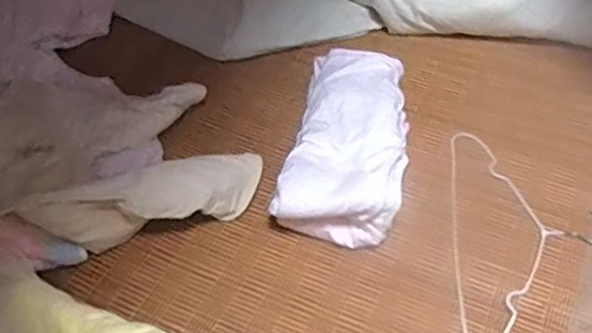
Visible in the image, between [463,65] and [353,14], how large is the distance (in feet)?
0.608

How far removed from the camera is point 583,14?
0.895 meters

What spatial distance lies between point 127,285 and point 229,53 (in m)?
0.379

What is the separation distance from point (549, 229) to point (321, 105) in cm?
30.3

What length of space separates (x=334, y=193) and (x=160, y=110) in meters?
0.260

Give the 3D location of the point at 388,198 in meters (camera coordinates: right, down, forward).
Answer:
(0.100, 0.035, 0.691)

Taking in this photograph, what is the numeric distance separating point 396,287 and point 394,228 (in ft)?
0.244

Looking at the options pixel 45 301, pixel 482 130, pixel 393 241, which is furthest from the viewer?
pixel 482 130

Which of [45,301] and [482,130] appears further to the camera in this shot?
[482,130]

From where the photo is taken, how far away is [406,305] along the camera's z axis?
0.689 meters

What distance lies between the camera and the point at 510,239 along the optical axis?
72.4 centimetres

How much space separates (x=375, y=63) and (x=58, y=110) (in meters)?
0.397

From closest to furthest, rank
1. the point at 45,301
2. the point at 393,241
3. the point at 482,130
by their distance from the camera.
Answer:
the point at 45,301 < the point at 393,241 < the point at 482,130

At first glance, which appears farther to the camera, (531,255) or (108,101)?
(108,101)

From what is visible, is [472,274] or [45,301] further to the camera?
[472,274]

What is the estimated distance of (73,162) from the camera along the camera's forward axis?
727mm

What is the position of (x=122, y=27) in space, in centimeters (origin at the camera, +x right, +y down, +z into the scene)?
(-25.5, -20.5, 93.6)

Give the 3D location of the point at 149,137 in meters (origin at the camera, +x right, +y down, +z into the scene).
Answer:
(-0.183, -0.036, 0.796)

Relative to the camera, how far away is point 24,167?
0.713 meters

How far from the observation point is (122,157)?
75.0 cm

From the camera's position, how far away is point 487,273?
2.300ft

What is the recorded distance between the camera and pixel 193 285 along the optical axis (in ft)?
2.309

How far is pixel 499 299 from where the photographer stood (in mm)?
680
